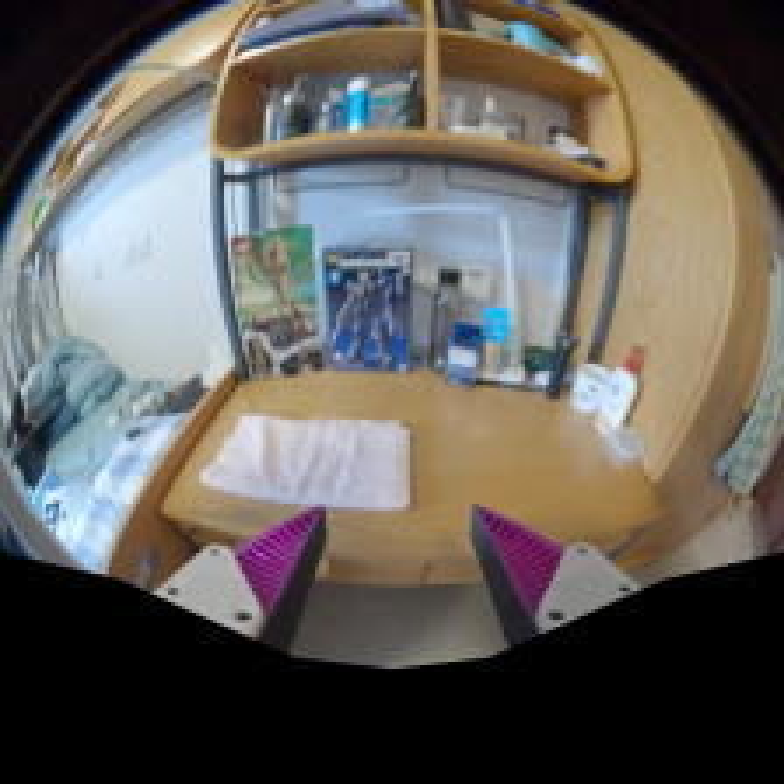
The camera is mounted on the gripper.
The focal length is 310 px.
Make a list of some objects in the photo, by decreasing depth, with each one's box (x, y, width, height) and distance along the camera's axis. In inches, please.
1. clear glass bottle: [430, 270, 32, 101], 26.6 in
2. small blue box: [483, 304, 28, 70], 25.8 in
3. blue robot model box: [322, 245, 91, 126], 25.1 in
4. white cup: [570, 364, 39, 49], 23.1 in
5. white bottle: [595, 346, 45, 88], 19.7 in
6. white towel: [200, 416, 210, 95], 19.5 in
7. clear plastic bowl: [606, 427, 38, 39], 18.8 in

